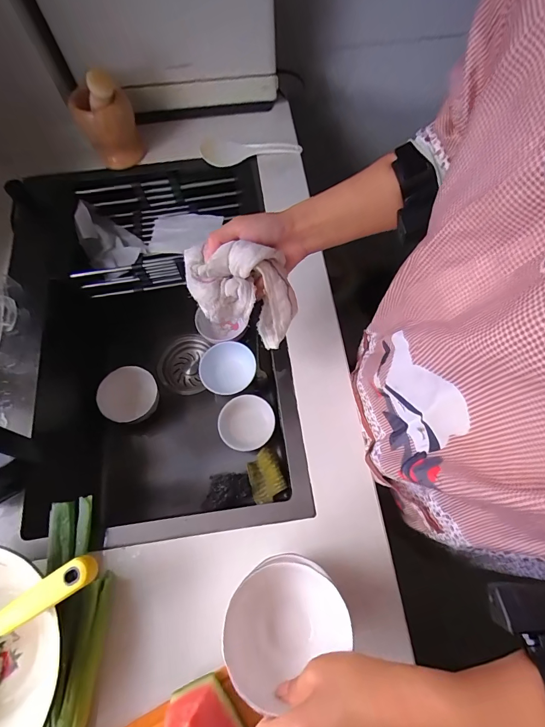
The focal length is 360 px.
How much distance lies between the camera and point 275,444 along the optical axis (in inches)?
29.22

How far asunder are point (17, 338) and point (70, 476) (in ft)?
0.86

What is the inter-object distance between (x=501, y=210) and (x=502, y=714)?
0.31 metres

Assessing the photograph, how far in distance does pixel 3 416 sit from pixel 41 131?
557 millimetres

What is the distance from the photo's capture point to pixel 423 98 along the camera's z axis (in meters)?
1.12

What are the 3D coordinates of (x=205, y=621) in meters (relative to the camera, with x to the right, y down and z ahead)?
(-0.081, 0.314, 0.428)

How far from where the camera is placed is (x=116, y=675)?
40.9cm

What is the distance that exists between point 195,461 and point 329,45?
108.4cm

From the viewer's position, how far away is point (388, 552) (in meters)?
0.43

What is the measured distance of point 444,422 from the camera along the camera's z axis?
259 millimetres

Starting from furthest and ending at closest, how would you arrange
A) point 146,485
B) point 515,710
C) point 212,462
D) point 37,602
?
1. point 212,462
2. point 146,485
3. point 37,602
4. point 515,710

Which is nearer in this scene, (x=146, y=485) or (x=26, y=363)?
(x=26, y=363)

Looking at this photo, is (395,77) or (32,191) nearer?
(32,191)

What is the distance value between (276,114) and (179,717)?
1074 millimetres

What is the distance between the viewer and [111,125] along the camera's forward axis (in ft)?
2.25

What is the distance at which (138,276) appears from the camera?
2.232 ft

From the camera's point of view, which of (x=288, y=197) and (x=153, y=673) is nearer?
(x=153, y=673)

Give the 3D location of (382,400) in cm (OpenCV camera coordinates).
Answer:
(11.4, 3.9, 36.8)

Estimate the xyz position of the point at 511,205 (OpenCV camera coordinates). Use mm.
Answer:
(118, -77, 178)

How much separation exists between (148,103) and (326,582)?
94.9 centimetres

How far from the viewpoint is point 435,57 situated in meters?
1.05

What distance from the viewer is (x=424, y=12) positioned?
942 millimetres

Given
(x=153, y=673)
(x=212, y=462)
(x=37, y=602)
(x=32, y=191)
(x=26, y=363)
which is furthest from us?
(x=212, y=462)
